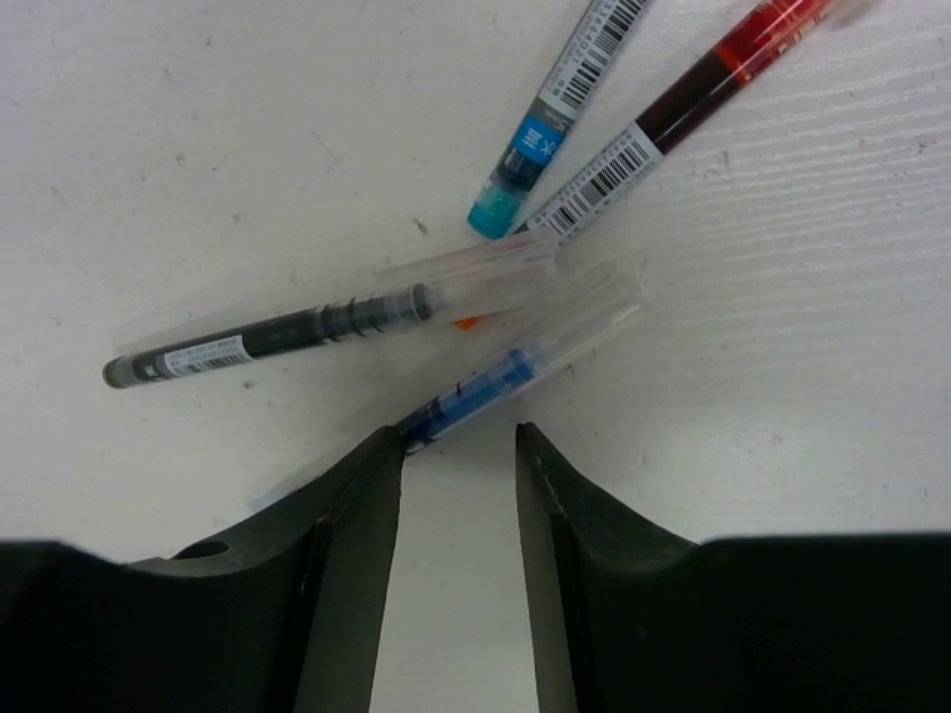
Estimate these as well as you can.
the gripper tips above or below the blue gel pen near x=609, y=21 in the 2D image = below
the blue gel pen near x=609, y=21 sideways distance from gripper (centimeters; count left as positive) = -3.0
